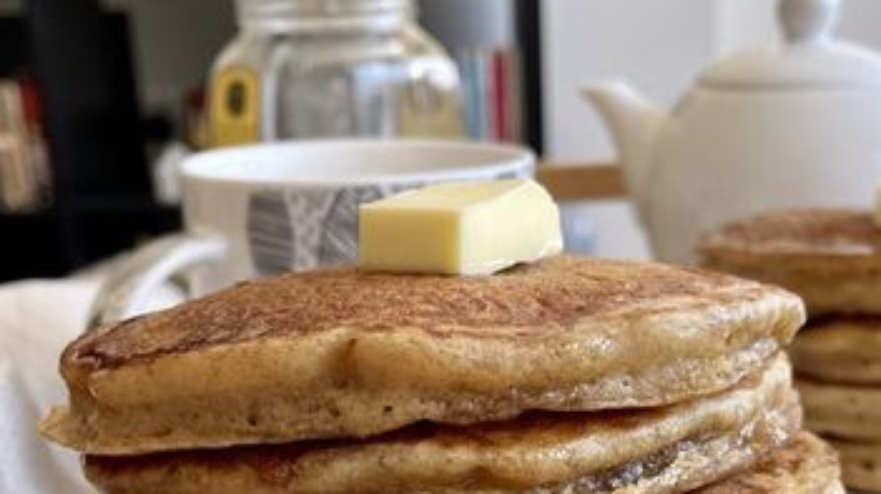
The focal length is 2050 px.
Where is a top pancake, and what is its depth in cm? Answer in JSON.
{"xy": [412, 354], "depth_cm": 32.7}
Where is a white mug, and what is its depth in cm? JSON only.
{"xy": [287, 209], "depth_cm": 48.8}
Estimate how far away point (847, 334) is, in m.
0.517
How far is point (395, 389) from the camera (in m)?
0.330
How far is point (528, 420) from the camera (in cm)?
33.8
